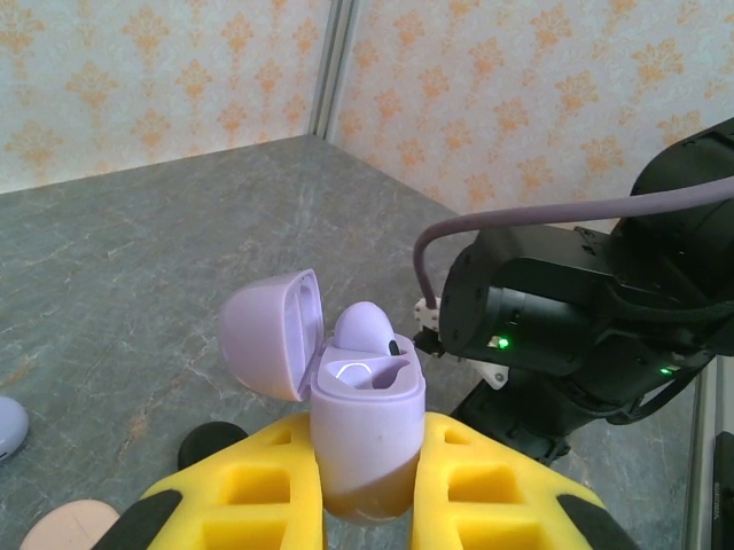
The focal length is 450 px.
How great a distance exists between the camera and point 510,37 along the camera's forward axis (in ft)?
2.104

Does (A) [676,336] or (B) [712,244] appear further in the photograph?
(A) [676,336]

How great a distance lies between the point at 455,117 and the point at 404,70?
12.2cm

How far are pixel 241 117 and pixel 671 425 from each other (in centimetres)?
71.5

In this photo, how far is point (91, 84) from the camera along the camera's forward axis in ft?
1.731

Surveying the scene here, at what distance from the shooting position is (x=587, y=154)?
637 millimetres

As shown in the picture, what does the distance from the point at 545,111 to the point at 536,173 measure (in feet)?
0.295

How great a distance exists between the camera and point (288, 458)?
0.071m

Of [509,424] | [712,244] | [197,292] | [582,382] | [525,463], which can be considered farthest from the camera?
[197,292]

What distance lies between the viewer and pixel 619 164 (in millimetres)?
617

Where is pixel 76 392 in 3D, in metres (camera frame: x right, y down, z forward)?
(-0.209, 0.085, 0.328)

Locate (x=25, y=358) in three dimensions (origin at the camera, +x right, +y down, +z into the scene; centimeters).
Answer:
(-25.5, 6.2, 33.9)

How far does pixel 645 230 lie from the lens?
218 mm

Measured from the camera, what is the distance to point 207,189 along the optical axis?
0.596 meters

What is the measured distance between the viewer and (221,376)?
1.214 ft

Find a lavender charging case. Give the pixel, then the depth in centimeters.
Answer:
(367,430), 6.9 centimeters

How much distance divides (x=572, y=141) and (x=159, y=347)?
59.8 centimetres

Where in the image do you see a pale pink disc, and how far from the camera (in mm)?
(63, 531), 244 mm

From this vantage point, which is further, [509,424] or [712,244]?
[509,424]
